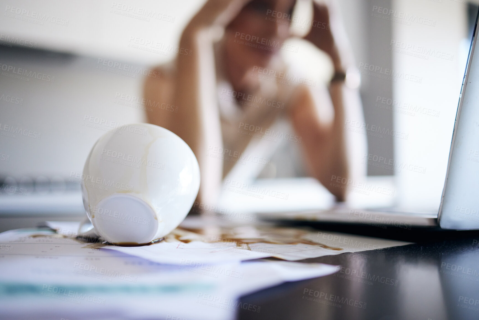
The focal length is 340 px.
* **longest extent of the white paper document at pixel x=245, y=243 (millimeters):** 287
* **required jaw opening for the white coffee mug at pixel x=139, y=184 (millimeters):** 91
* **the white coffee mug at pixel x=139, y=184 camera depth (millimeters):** 237
